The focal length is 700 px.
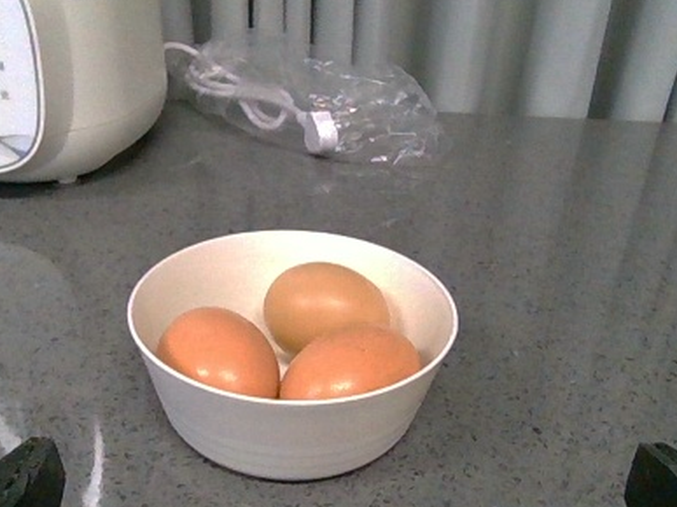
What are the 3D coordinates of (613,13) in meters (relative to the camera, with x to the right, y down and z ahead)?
(0.245, -0.215, 0.665)

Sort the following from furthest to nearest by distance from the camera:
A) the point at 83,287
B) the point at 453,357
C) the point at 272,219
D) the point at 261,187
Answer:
1. the point at 261,187
2. the point at 272,219
3. the point at 83,287
4. the point at 453,357

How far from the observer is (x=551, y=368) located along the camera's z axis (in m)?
0.31

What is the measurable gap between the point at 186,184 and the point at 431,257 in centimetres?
18.3

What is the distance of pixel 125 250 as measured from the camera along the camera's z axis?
0.38m

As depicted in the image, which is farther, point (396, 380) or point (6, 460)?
point (396, 380)

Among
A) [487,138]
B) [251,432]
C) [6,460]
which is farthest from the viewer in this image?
[487,138]

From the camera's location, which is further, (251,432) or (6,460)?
(251,432)

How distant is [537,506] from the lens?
23.5 cm

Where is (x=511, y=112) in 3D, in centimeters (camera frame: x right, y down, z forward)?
(16.8, -13.7, 71.1)

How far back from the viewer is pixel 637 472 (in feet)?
0.33

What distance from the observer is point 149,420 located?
0.26 metres

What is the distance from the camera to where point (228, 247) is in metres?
0.29

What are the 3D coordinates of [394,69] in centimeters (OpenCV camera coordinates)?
(4.4, -14.8, 57.8)

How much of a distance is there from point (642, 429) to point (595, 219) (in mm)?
216

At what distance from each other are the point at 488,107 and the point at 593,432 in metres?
0.49

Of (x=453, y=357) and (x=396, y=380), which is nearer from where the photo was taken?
(x=396, y=380)

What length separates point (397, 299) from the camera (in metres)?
0.29

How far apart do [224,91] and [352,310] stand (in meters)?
0.40

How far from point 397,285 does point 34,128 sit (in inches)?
9.80

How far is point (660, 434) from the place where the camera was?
0.897 ft

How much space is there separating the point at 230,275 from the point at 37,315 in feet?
0.33

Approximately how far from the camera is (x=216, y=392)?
0.20 metres
